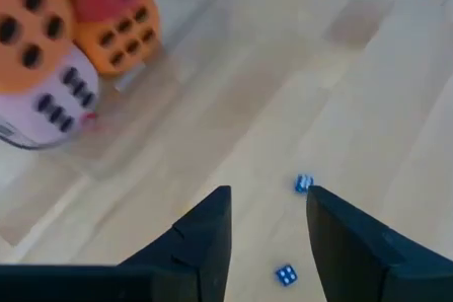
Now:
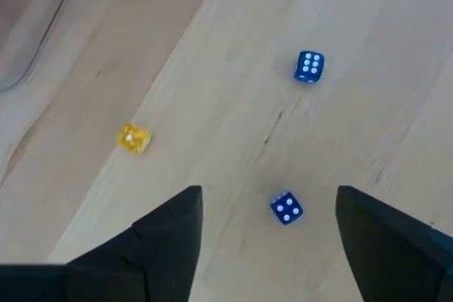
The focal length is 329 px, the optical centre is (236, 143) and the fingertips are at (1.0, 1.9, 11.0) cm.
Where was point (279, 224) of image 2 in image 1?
[281, 285]
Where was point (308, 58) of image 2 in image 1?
[303, 177]
